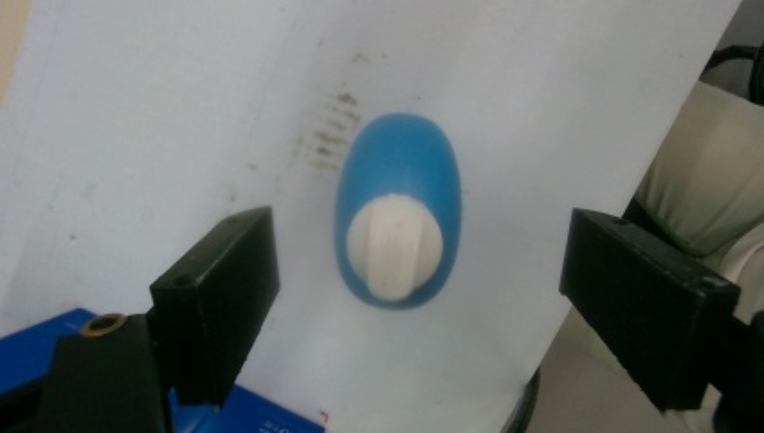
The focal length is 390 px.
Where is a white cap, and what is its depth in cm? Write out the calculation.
Location: (393, 233)
Edges: (364, 206), (425, 282)
Span in the image = sqrt((425 - 364)**2 + (282 - 206)**2) = 97 px
Physical span ~ 3.3 cm
Depth = focal length * physical span / span in the image = 390 * 3.3 / 97 = 13.3 cm
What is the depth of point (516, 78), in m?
0.301
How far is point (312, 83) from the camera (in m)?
0.310
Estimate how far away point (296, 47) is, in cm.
30.7
